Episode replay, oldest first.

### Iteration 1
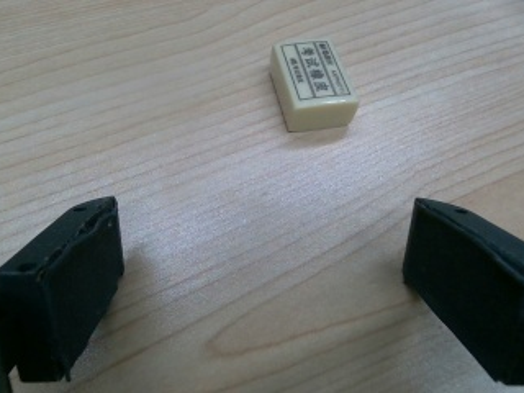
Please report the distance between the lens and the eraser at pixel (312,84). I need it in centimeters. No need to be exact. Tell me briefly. Roughly 12 centimeters from the viewpoint.
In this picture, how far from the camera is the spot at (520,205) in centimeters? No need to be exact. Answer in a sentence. I'd say 12 centimeters.
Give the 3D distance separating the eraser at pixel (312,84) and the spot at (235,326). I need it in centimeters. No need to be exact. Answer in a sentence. I'd say 8 centimeters.

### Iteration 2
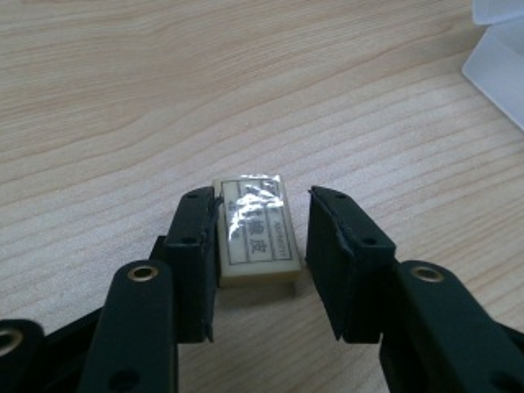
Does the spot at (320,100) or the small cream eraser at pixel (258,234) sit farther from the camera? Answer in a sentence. My answer is the spot at (320,100).
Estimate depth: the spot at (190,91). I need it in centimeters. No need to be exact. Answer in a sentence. The camera is 15 centimeters from the spot at (190,91).
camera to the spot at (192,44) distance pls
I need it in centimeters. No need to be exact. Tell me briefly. Estimated at 16 centimeters.
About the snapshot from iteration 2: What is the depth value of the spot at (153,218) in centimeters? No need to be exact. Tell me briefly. Approximately 12 centimeters.
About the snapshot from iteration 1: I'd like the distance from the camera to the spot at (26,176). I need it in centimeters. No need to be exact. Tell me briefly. About 11 centimeters from the camera.
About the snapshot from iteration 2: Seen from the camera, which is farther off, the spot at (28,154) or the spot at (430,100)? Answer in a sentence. The spot at (430,100) is the farther one.
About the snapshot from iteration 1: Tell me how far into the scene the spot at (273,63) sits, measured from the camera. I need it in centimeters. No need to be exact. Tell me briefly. Somewhere near 13 centimeters.
